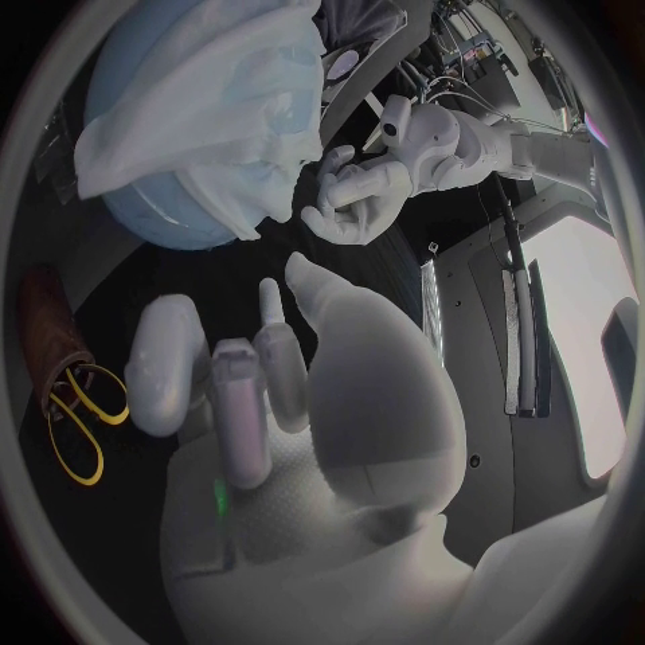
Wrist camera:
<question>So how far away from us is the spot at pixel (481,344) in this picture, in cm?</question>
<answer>From the lens, the spot at pixel (481,344) is about 126.3 cm away.</answer>
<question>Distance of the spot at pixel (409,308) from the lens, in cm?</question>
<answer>The distance between the lens and the spot at pixel (409,308) is 172.6 cm.</answer>
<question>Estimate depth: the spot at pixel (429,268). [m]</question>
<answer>The distance between the lens and the spot at pixel (429,268) is 2.428 m.</answer>
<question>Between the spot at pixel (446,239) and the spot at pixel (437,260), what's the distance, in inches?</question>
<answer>Taking depth into account, the spot at pixel (446,239) and the spot at pixel (437,260) are 11.5 in apart.</answer>
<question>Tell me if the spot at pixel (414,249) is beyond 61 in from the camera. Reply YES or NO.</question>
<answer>YES</answer>
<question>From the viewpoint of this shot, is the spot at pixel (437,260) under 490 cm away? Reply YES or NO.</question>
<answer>YES</answer>
